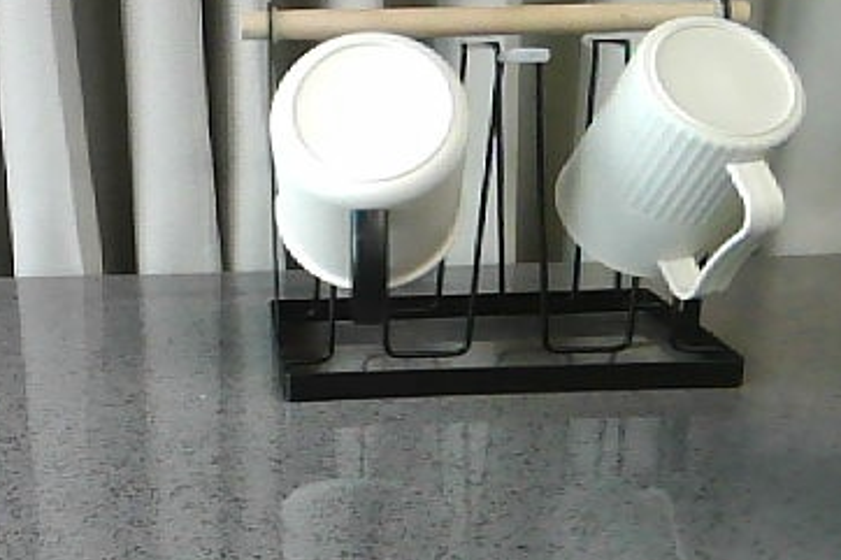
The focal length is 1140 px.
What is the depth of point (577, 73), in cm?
75.4
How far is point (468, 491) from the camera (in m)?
0.450
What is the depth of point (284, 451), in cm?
48.9
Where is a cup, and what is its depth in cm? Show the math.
Position in the image: (705, 98)
Edges: (606, 103), (782, 211)
Span in the image = sqrt((782 - 606)^2 + (211 - 103)^2) = 206 px
Actual span: about 9.0 cm
Depth = focal length * actual span / span in the image = 1140 * 9.0 / 206 = 49.8 cm
